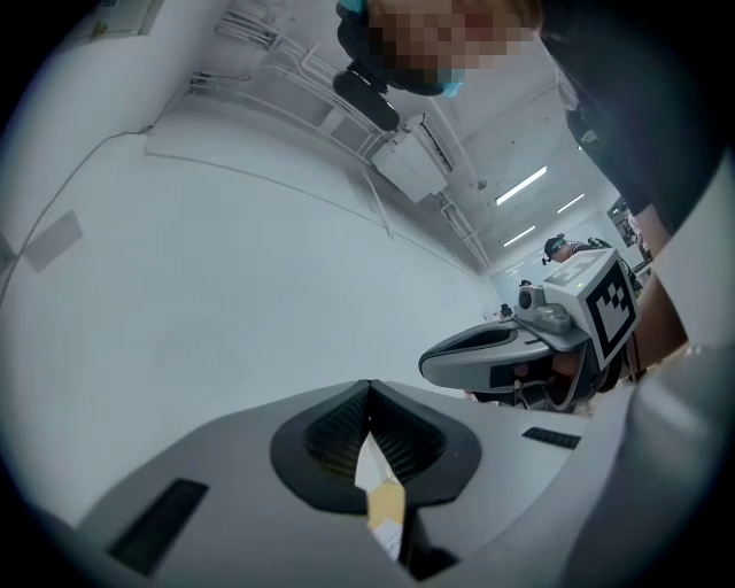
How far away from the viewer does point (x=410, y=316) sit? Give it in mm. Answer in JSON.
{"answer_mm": 1048}

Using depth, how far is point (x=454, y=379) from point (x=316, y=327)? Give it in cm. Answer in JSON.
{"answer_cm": 52.6}

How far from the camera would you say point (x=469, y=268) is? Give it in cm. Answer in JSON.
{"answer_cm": 379.7}

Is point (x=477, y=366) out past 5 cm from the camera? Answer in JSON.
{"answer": true}

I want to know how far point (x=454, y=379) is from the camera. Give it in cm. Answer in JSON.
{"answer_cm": 12.2}

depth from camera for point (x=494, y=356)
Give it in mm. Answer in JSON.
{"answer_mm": 105}

